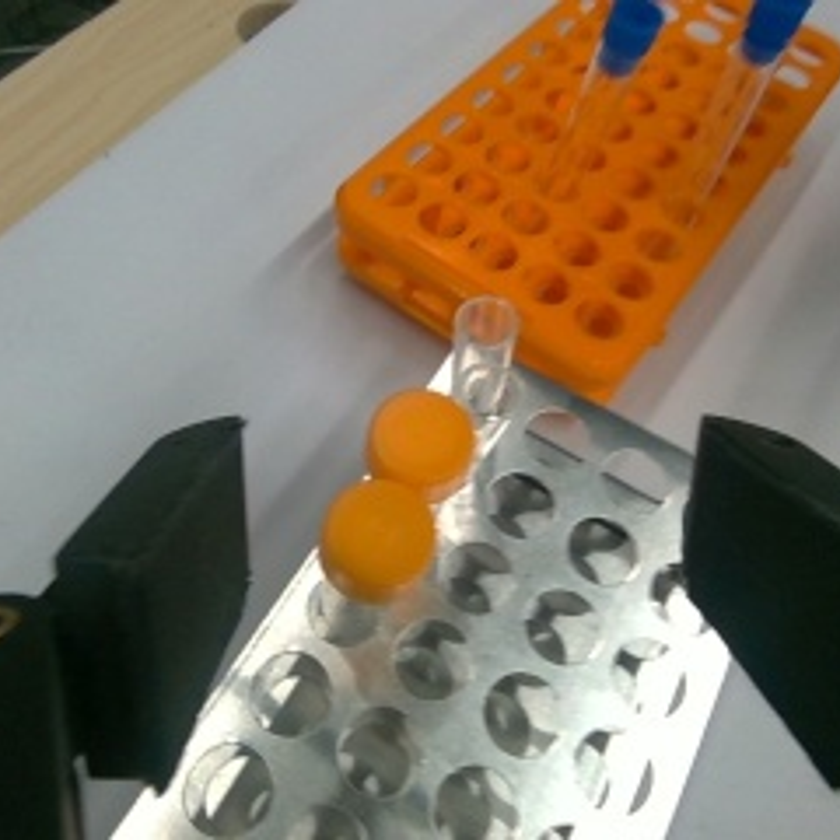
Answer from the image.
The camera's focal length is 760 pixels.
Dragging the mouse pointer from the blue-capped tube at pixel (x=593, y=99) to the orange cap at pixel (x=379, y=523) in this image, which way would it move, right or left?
Left.
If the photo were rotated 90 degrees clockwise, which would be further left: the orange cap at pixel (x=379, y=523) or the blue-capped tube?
The orange cap.
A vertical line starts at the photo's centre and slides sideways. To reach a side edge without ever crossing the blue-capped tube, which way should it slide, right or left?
Left.
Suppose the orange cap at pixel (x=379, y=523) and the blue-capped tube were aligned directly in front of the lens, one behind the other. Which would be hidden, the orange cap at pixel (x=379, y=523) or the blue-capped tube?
The blue-capped tube.
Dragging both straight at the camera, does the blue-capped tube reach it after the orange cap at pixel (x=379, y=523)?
Yes.
